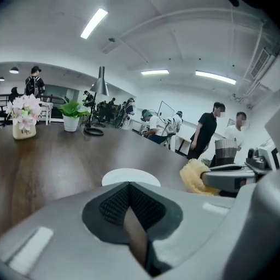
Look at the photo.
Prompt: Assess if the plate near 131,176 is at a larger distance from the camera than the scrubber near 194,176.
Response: Yes

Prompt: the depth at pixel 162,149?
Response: 68.3 centimeters

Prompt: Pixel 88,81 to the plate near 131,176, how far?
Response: 465.0 centimeters

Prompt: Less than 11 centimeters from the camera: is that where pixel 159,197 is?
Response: Yes

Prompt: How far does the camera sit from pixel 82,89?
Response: 301.4 centimeters

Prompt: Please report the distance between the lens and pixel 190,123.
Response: 328.3 centimeters

